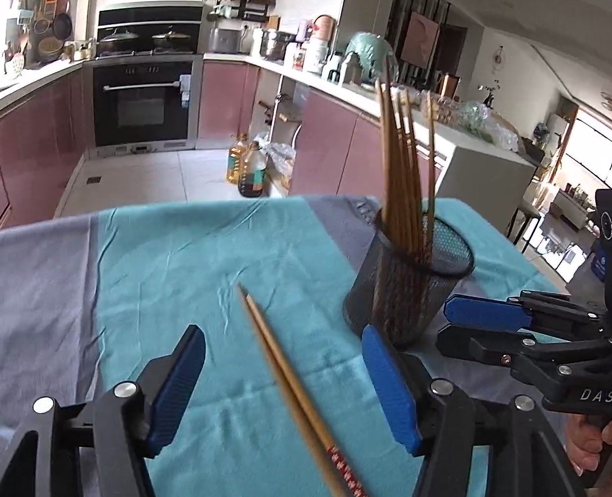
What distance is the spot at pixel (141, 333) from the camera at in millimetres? 190 mm.
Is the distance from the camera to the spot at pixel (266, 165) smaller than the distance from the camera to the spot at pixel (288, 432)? Nope.
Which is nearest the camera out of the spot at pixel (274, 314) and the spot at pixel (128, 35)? The spot at pixel (274, 314).
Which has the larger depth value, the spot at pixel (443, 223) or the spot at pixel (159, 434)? The spot at pixel (443, 223).
